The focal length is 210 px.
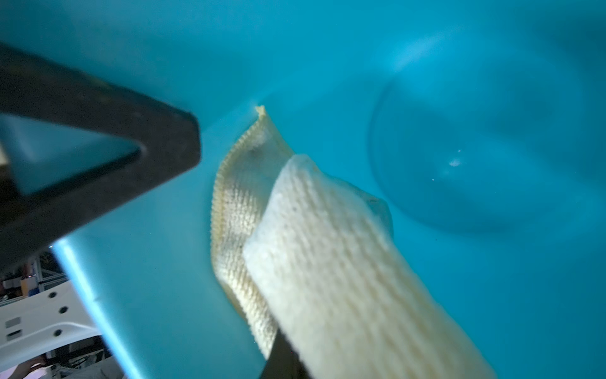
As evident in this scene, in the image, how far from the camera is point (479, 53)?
0.451 ft

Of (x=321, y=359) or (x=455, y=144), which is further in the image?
(x=455, y=144)

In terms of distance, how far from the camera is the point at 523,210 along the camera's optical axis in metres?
0.147

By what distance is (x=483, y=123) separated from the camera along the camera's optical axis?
148mm

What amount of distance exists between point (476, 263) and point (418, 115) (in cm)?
11.2

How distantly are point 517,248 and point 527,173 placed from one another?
0.162ft

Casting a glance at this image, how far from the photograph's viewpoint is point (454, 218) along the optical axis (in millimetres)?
165

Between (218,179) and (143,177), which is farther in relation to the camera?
(218,179)

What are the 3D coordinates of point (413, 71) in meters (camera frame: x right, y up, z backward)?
(0.075, 0.074, -0.146)

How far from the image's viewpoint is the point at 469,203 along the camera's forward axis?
16.0cm

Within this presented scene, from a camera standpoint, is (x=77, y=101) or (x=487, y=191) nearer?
(x=77, y=101)

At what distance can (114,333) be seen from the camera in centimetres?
7.3

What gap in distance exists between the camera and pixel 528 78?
0.441 ft

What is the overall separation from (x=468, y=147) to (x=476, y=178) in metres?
0.022

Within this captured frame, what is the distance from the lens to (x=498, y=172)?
148mm

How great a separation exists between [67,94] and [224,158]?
0.057 meters

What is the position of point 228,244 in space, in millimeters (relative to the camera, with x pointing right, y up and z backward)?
(-34, -24, -94)
